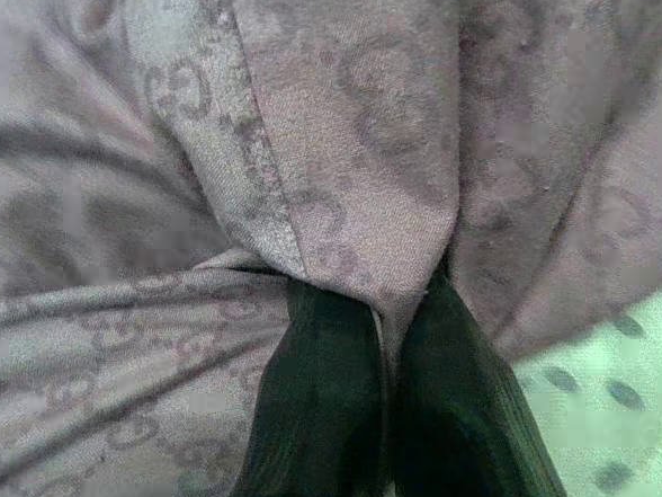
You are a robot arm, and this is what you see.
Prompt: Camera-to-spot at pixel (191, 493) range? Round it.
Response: The spot at pixel (191, 493) sits about 3in away.

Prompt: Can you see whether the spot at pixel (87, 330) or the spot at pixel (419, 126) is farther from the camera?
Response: The spot at pixel (87, 330), I'd say.

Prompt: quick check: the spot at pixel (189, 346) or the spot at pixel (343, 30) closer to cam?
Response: The spot at pixel (343, 30) is closest.

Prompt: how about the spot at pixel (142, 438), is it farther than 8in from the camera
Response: No.

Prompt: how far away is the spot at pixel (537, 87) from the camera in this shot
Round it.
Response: Close to 3in.

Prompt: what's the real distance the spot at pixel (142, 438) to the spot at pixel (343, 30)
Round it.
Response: The distance is about 3in.

